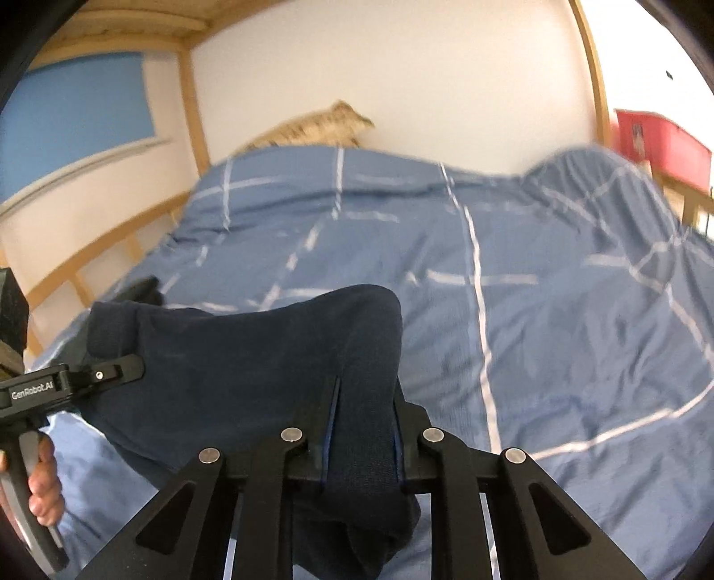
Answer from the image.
| the spot at pixel (331,163) depth (cm) | 71.0 |
| the spot at pixel (427,228) depth (cm) | 49.2 |
| the spot at pixel (307,113) depth (cm) | 93.8 |
| the spot at pixel (407,442) depth (cm) | 7.6 |
| the spot at pixel (205,243) depth (cm) | 68.5 |
| the spot at pixel (313,208) depth (cm) | 70.6 |
| camera depth of the spot at pixel (558,127) (cm) | 72.5 |
| 3D dist the spot at pixel (331,163) to the spot at pixel (313,208) (cm) | 15.3 |
